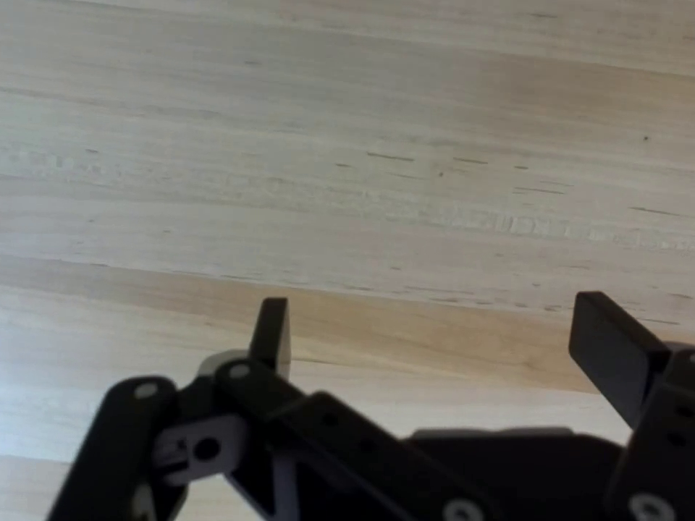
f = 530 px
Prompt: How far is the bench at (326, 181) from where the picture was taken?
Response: around 204 millimeters

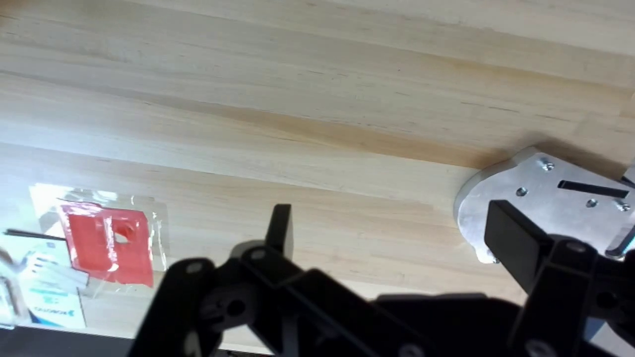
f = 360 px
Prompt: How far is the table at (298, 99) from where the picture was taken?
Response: around 439 millimeters

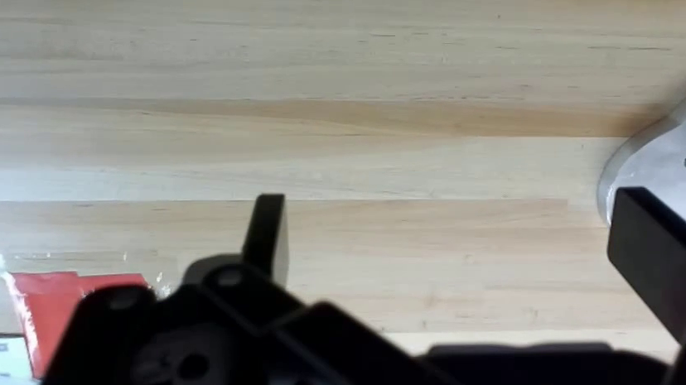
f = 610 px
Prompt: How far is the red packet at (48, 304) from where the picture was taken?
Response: around 604 millimeters

